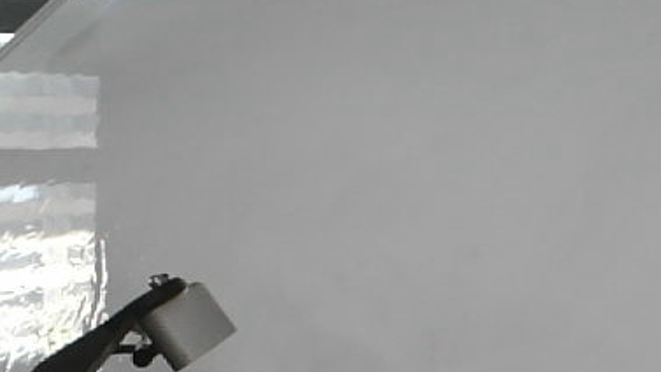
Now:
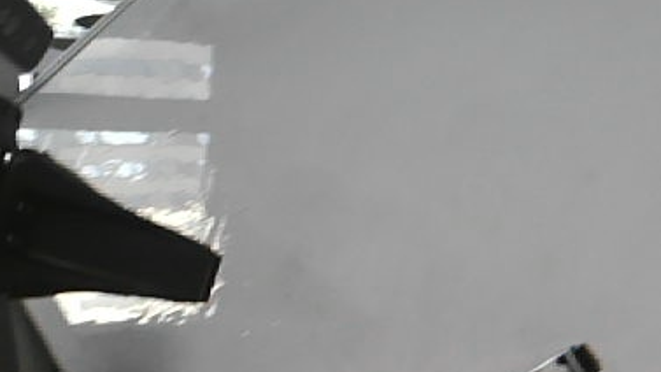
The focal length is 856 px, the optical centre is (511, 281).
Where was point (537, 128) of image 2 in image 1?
[428, 194]
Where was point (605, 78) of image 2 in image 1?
[493, 143]
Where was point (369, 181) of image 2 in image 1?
[262, 246]
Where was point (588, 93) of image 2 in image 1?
[477, 159]
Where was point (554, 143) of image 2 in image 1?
[446, 209]
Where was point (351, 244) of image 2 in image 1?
[245, 314]
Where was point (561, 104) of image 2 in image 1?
[452, 169]
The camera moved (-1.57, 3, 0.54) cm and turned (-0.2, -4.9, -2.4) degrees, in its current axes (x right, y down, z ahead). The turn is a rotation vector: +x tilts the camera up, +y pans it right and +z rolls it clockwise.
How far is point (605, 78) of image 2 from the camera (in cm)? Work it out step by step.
Same point in image 1: (493, 143)
Lens distortion: small
Corrected for the turn = (493, 143) rotated by (0.2, 4.9, 2.4) degrees = (572, 141)
Shift in y = 141 − 78 = 63 px
Pixels from centre = 141 − 281 = -140 px
Depth = (focal length × move down − pixels from centre × move ahead) ÷ shift = (856 × 3 − (-140) × 0.54) ÷ 63 = (2568 − (-75.6)) ÷ 63 = 2643.6 ÷ 63 = 42.0 cm
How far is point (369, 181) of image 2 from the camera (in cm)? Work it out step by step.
Same point in image 1: (262, 246)
Lens distortion: small
Corrected for the turn = (262, 246) rotated by (0.2, 4.9, 2.4) degrees = (341, 235)
Shift in y = 235 − 181 = 54 px
Pixels from centre = 235 − 281 = -46 px
Depth = (focal length × move down − pixels from centre × move ahead) ÷ shift = (856 × 3 − (-46) × 0.54) ÷ 54 = (2568 − (-24.84)) ÷ 54 = 2592.84 ÷ 54 = 48.0 cm
